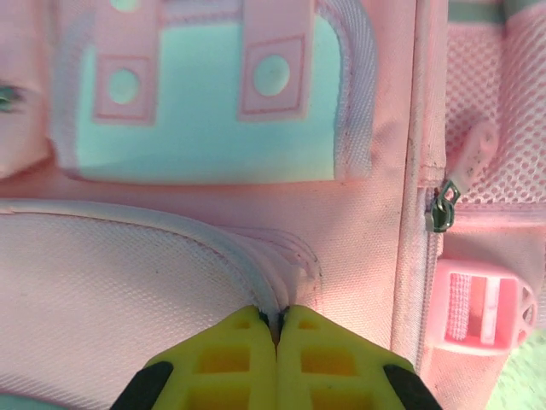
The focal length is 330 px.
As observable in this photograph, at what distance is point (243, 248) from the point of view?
0.291ft

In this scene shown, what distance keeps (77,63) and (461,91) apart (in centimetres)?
14.4

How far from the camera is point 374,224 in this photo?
111 millimetres

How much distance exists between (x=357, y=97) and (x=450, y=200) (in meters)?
0.049

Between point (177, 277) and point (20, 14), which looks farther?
point (20, 14)

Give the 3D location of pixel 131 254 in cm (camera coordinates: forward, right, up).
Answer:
(9.6, -4.1, -1.5)

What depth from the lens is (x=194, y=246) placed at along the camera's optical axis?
9.3cm

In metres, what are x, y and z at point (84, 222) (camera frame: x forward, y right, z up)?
(0.100, -0.057, -0.005)

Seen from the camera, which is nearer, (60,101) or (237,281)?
(237,281)

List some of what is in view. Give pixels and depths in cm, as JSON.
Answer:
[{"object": "pink buckle", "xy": [485, 307], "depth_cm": 11.9}, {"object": "mint-green pocket panel", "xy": [206, 120], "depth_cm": 11.1}]

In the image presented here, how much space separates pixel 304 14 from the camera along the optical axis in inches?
3.95

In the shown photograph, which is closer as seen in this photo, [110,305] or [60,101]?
[110,305]

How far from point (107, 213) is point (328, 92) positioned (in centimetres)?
7.6

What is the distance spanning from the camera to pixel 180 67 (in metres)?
0.113

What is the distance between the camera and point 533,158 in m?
0.119

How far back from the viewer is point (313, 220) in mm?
110

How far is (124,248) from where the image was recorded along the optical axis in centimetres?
9.7

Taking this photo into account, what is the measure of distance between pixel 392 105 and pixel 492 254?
0.231 feet
